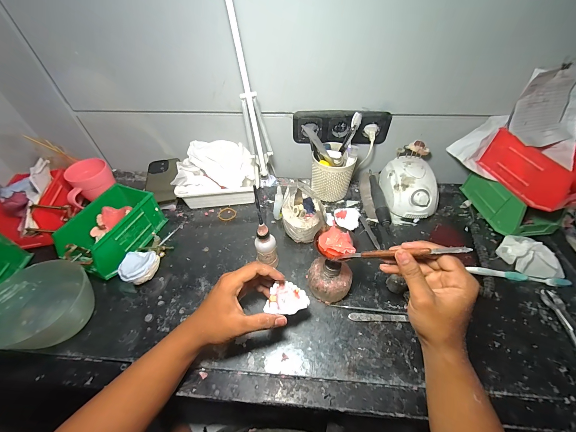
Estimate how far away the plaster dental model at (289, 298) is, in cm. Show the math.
Opposite edges: (265, 301), (309, 301)
Real size across the line of sight ~ 6.7 cm
Apparent size = 309 - 265 = 44 px
Focal length ~ 250 px
Depth = focal length * real size / apparent size = 250 * 6.7 / 44 = 38.1 cm
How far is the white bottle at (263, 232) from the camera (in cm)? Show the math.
Opposite edges: (255, 184), (266, 264)
Real size across the line of sight ~ 13.9 cm
Apparent size = sqrt((266 - 255)**2 + (264 - 184)**2) = 81 px
Depth = focal length * real size / apparent size = 250 * 13.9 / 81 = 42.9 cm
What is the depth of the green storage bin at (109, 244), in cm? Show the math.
Opposite edges: (71, 259), (152, 193)
Real size across the line of sight ~ 21.1 cm
Apparent size = sqrt((152 - 71)**2 + (259 - 193)**2) = 104 px
Depth = focal length * real size / apparent size = 250 * 21.1 / 104 = 50.7 cm
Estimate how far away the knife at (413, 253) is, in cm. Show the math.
Opposite edges: (341, 256), (473, 251)
Real size across the line of sight ~ 17.8 cm
Apparent size = sqrt((473 - 341)**2 + (256 - 251)**2) = 132 px
Depth = focal length * real size / apparent size = 250 * 17.8 / 132 = 33.7 cm
